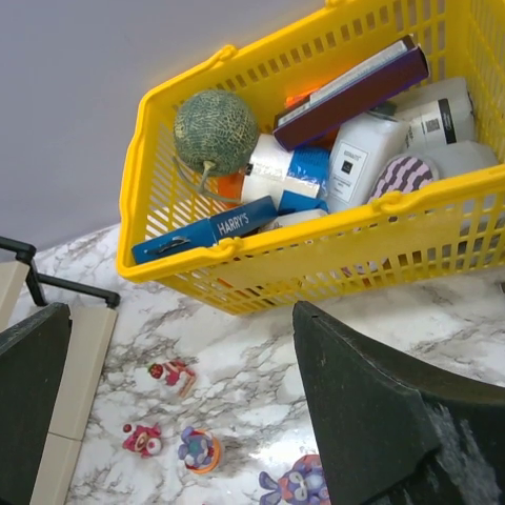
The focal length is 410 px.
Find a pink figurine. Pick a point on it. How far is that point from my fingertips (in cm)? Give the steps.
Where the fingertips would meet: pixel (179, 309), depth ≈ 14.9 cm
Pink figurine: pixel (180, 378), depth ≈ 61.6 cm
Forward = object depth − fingertip depth = 61.6 − 14.9 = 46.7 cm
Right of the fingertips ≈ -1.8 cm
Down from the fingertips ≈ 16.4 cm
Straight-line distance = √(forward² + right² + down²) = √(46.7² + (-1.8)² + 16.4²) = 49.5 cm
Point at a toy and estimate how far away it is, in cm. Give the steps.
Position in the image: (143, 441)
Edges: (124, 441), (160, 440)
Span in pixels = √((160 − 124)² + (441 − 440)²) = 36 px
Actual span ≈ 5.3 cm
Distance from the camera = focal length × actual span / span in pixels = 410 × 5.3 / 36 = 60.4 cm
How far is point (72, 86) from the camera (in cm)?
62.8
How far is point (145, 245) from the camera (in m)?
0.470
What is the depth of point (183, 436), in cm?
52.8
